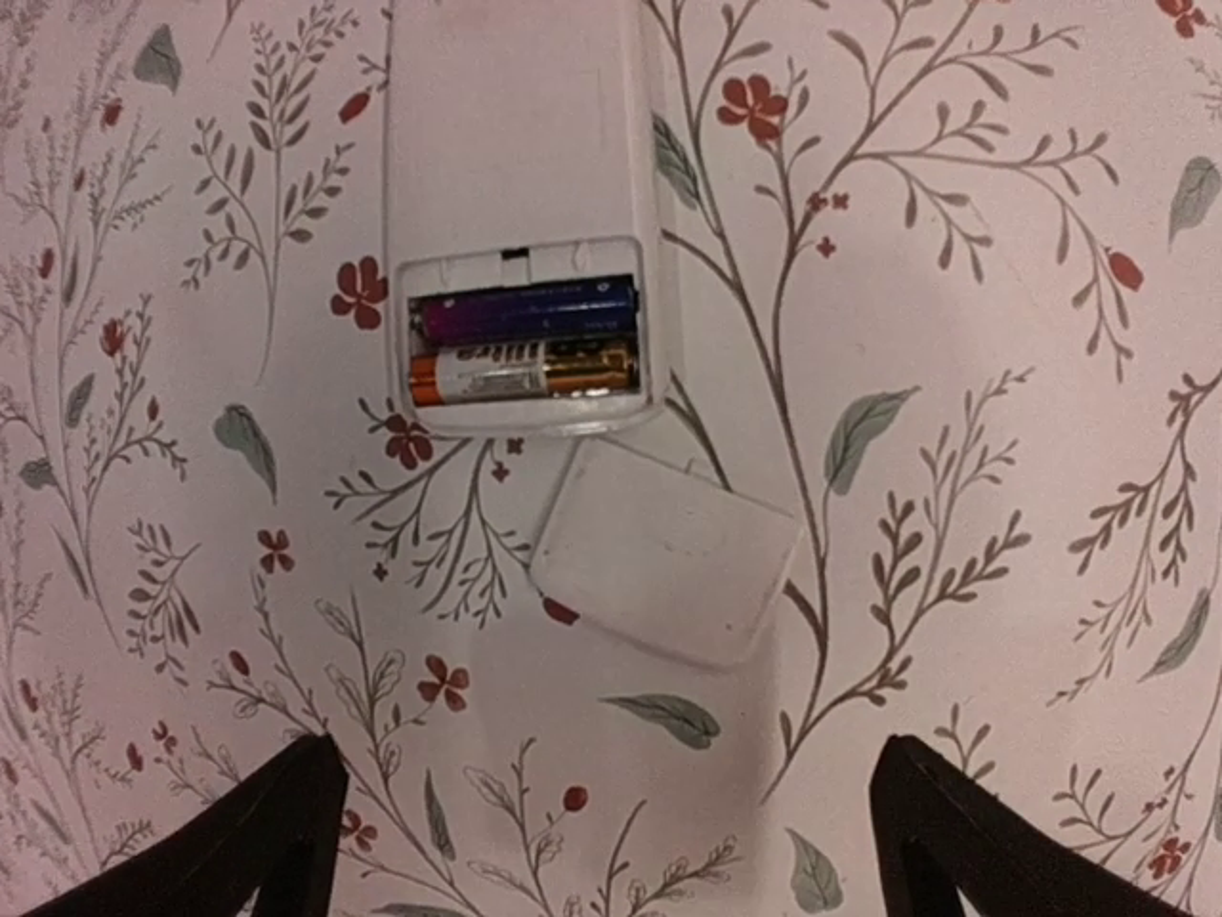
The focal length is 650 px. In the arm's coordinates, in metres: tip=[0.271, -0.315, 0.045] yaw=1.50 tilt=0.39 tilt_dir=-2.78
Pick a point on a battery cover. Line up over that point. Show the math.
Battery cover: at (663, 558)
Where the gripper would land: (641, 675)
Error right in the image: about 0.004 m
Error up in the image: about 0.027 m
Image right, in the arm's axes = (cos(yaw), sin(yaw)) = (cos(1.50), sin(1.50)) = (0.071, 0.997)
Image up, in the arm's axes = (-sin(yaw), cos(yaw)) = (-0.997, 0.071)
Move = error right * image right + error up * image up = 0.004 * (0.071, 0.997) + 0.027 * (-0.997, 0.071) = (-0.027, 0.006) m
New position = tip + move = (0.271, -0.315) + (-0.027, 0.006) = (0.244, -0.309) m
Distance to move = sqrt((-0.027)^2 + 0.006^2) = 0.028 m
Already lined up (within 0.02 m)? 0.028 >= 0.02, so no
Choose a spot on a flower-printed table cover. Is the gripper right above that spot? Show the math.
Flower-printed table cover: at (944, 224)
Where the gripper would land: (641, 675)
Error right in the image: about 0.063 m
Error up in the image: about 0.097 m
Image right, in the arm's axes = (cos(yaw), sin(yaw)) = (cos(1.50), sin(1.50)) = (0.071, 0.997)
Image up, in the arm's axes = (-sin(yaw), cos(yaw)) = (-0.997, 0.071)
Move = error right * image right + error up * image up = 0.063 * (0.071, 0.997) + 0.097 * (-0.997, 0.071) = (-0.092, 0.070) m
New position = tip + move = (0.271, -0.315) + (-0.092, 0.070) = (0.179, -0.245) m
Distance to move = sqrt((-0.092)^2 + 0.070^2) = 0.116 m
Lined up (within 0.02 m)? 0.116 >= 0.02, so no
